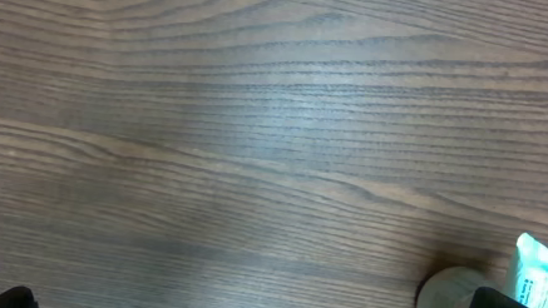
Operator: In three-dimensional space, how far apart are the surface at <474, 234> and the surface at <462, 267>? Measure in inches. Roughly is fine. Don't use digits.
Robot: One inch
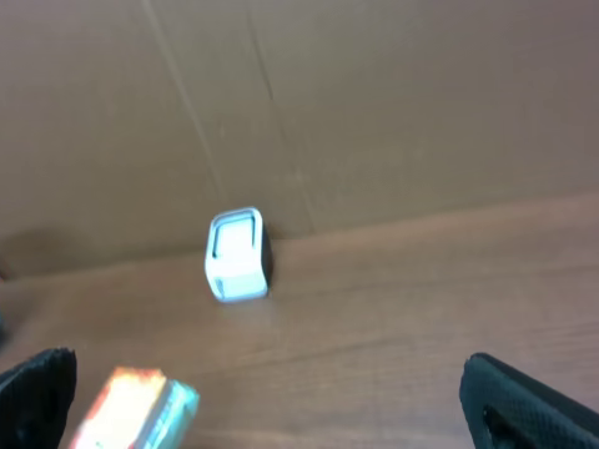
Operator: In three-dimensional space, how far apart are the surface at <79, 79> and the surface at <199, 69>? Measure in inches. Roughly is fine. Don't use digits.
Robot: Nine inches
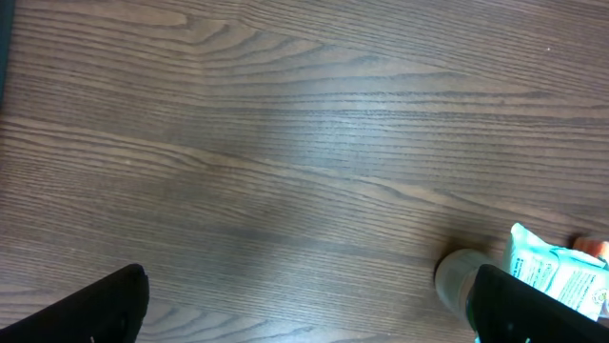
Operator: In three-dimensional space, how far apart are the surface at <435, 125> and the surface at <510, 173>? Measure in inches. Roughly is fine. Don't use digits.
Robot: Four inches
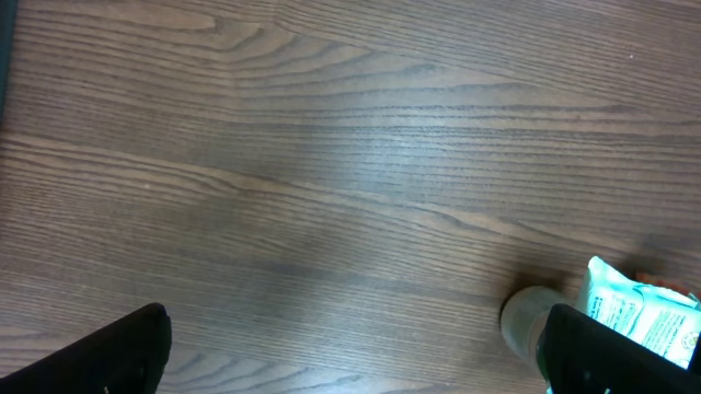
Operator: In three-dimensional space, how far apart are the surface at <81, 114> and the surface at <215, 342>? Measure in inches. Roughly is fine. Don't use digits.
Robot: Nine inches
